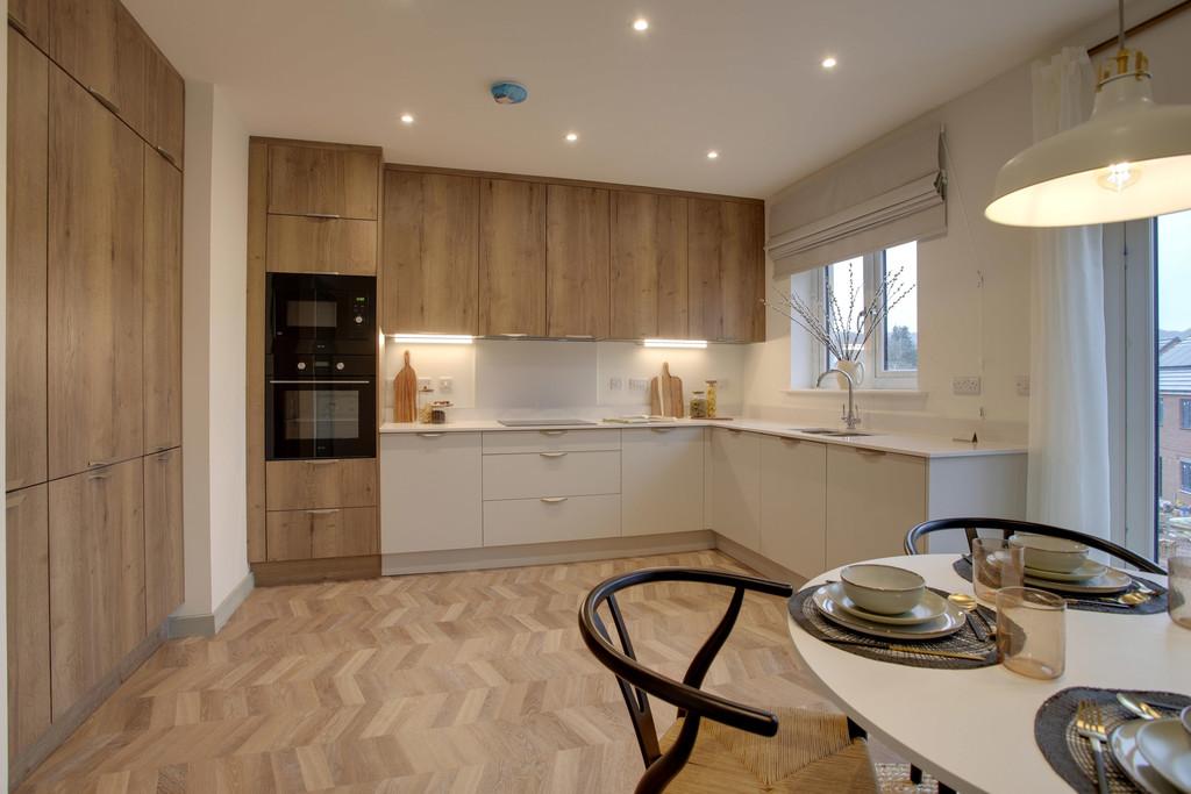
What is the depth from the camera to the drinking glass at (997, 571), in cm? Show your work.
Edges: (992, 538), (992, 605)
Physical span parallel to the image plane ≈ 11.6 cm
Span in the image = 605 − 538 = 67 px
Focal length ≈ 590 px
Depth = focal length × physical span / span in the image = 590 × 11.6 / 67 = 102.1 cm
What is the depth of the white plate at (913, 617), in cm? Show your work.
Edges: (820, 591), (946, 600)
Physical span parallel to the image plane ≈ 21.1 cm
Span in the image = √((946 − 820)² + (600 − 591)²) = 126 px
Depth = focal length × physical span / span in the image = 590 × 21.1 / 126 = 98.8 cm
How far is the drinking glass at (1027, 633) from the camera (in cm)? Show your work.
Edges: (1031, 588), (1031, 678)
Physical span parallel to the image plane ≈ 12.6 cm
Span in the image = 678 − 588 = 90 px
Depth = focal length × physical span / span in the image = 590 × 12.6 / 90 = 82.6 cm
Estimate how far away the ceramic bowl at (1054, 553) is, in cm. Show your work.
Edges: (1013, 540), (1087, 549)
Physical span parallel to the image plane ≈ 14.7 cm
Span in the image = √((1087 − 1013)² + (549 − 540)²) = 75 px
Depth = focal length × physical span / span in the image = 590 × 14.7 / 75 = 115.6 cm
